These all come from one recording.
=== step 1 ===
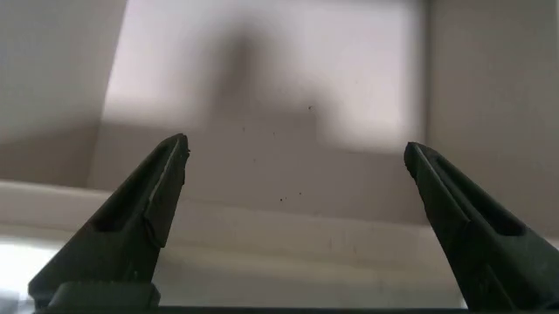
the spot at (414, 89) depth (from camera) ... 27.9 cm.
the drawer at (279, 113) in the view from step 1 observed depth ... 27.7 cm.
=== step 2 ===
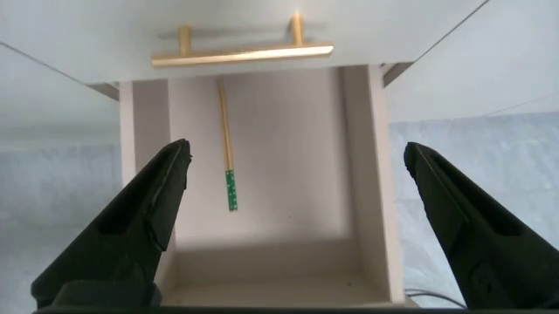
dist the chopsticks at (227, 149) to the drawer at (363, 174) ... 23.5 cm.
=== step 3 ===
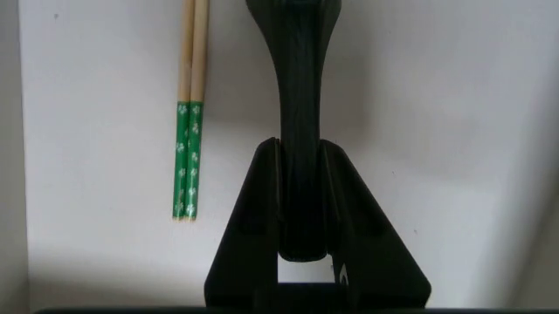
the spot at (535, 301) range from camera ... 16.7 cm.
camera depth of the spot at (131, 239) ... 18.7 cm.
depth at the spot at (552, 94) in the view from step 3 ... 15.6 cm.
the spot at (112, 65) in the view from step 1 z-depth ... 28.1 cm.
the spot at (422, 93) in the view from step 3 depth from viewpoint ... 16.1 cm.
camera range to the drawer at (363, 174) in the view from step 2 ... 45.4 cm.
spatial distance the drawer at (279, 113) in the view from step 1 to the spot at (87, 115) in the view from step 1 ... 17.4 cm.
